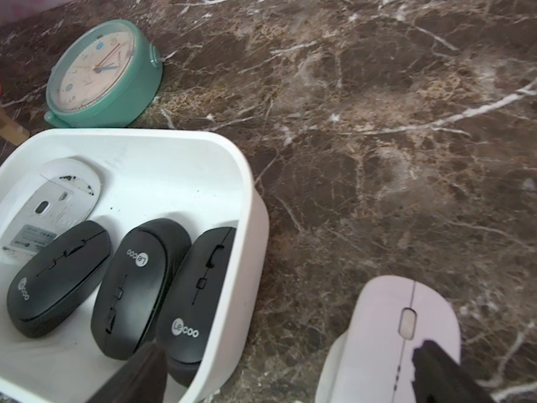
If you want to line up with the black mouse seen at x=152, y=249, is it a left or a right move? Left, no doubt.
How much up-down offset separates the green alarm clock seen at x=107, y=73 from the TCP's approach line in the tool frame in cm? Looks like 4.4 cm up.
Which way should the end effector shift to line up with the storage box seen at x=180, y=175, left or right? It's left for the storage box seen at x=180, y=175.
Is the white mouse seen at x=365, y=396 positioned to the left or right of the gripper in this frame? Easy: right.
Up or down, and how much, to bring the fingers in line with the white mouse seen at x=365, y=396 in the wrist camera picture in cm? Looks like 6.8 cm down.
